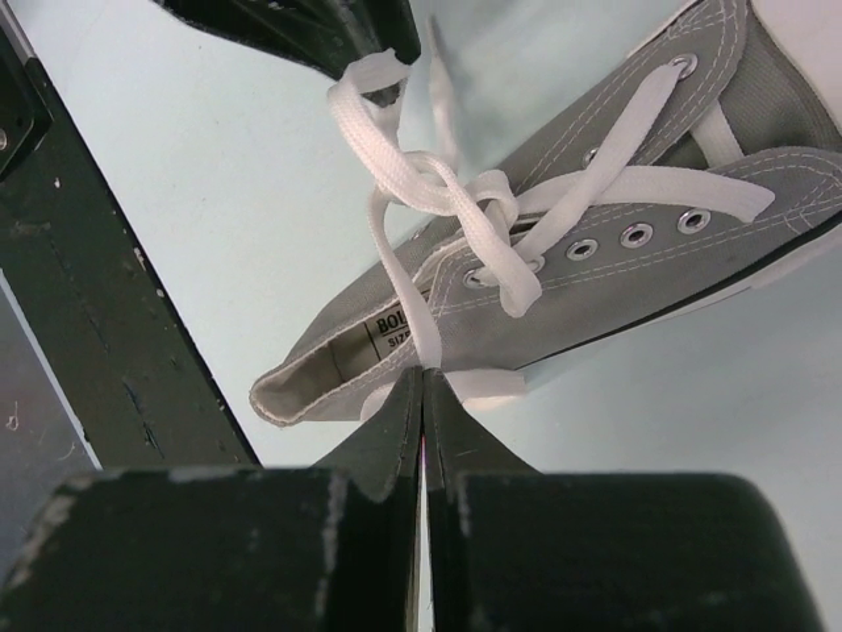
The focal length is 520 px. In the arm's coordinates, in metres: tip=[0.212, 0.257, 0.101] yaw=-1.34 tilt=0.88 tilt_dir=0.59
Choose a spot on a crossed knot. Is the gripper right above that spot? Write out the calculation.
Crossed knot: pixel (461, 198)
Where the gripper would land: (466, 357)
Offset right in the picture ≈ 0.012 m
Offset up in the picture ≈ 0.051 m
Picture right, in the arm's axes = (cos(yaw), sin(yaw)) = (cos(-1.34), sin(-1.34)) = (0.229, -0.973)
Picture up, in the arm's axes = (-sin(yaw), cos(yaw)) = (0.973, 0.229)
Move = offset right · picture right + offset up · picture up = 0.012 · (0.229, -0.973) + 0.051 · (0.973, 0.229) = (0.052, 0.000) m
Target = tip + move = (0.212, 0.257) + (0.052, 0.000) = (0.264, 0.257) m
Length of the move = √(0.052² + 0.000²) = 0.052 m
Lined up (within 0.02 m)? 0.052 ≥ 0.02, so no
